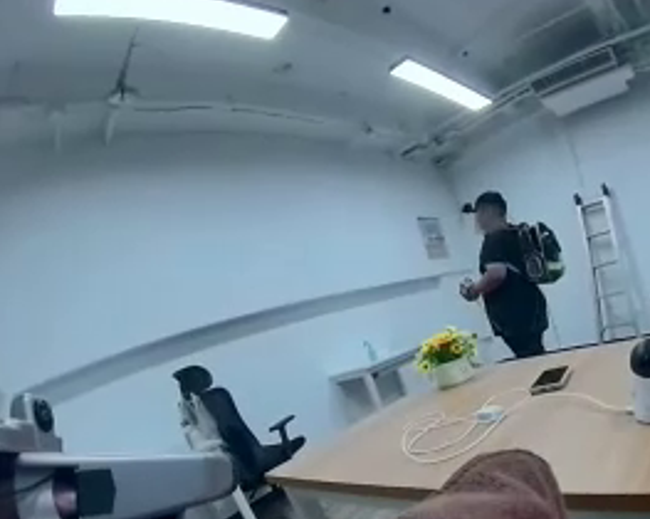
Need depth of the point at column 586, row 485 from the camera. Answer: Approximately 0.27 metres.
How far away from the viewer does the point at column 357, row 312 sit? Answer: 3.83 metres from the camera.
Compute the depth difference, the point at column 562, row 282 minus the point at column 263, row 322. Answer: Roughly 0.62 metres farther from the camera.
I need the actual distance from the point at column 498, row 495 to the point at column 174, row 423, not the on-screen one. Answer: The distance is about 3.09 metres.
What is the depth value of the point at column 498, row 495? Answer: That's 0.08 metres.
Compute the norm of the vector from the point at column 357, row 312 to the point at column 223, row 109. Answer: Straight line: 2.12 metres.
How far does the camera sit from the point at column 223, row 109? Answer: Roughly 3.38 metres from the viewpoint.
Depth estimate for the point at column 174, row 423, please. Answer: The point at column 174, row 423 sits about 2.74 metres away.
